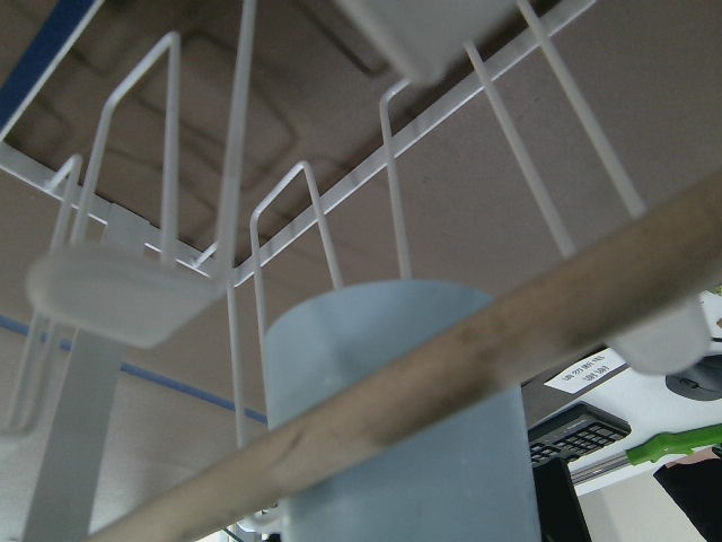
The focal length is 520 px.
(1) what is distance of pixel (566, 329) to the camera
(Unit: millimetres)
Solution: 75 mm
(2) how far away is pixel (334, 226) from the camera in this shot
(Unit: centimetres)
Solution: 28.9 cm
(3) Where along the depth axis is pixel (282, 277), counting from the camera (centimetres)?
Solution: 31.4 cm
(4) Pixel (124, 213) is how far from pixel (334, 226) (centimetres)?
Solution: 10.7 cm
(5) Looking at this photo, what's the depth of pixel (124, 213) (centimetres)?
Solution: 26.0 cm
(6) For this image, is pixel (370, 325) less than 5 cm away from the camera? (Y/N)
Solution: N
